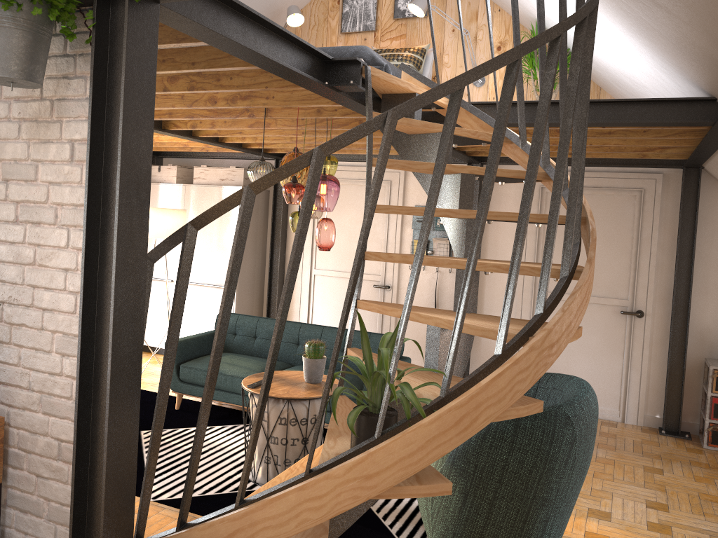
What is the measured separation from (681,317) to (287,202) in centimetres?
372

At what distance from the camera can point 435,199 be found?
1.99 metres

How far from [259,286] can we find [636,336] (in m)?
4.00

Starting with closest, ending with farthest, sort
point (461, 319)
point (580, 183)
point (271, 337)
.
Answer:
1. point (461, 319)
2. point (580, 183)
3. point (271, 337)

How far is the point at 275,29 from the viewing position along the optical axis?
8.56 ft

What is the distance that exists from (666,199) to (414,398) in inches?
178

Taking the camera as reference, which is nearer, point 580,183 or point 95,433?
point 95,433

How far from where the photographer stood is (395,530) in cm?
346

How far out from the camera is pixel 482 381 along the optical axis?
6.65 feet

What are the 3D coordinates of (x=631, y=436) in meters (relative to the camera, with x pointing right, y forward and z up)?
(2.34, 5.34, -1.67)

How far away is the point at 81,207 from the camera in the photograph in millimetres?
2031

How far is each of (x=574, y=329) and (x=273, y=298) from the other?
5.15 meters

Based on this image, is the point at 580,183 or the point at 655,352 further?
the point at 655,352

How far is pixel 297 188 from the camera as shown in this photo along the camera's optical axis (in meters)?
4.00

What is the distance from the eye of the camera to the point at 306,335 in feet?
17.8

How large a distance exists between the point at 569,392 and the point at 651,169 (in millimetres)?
3271

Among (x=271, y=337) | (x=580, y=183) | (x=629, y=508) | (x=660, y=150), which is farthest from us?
(x=271, y=337)

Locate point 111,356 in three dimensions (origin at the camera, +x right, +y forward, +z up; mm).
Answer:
(-741, 1856, -340)

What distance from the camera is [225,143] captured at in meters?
6.05

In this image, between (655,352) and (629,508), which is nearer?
(629,508)

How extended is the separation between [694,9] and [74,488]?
114 inches

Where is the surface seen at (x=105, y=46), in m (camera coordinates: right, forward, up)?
(-0.78, 1.91, 0.60)

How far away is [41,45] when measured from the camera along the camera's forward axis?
1.88 meters
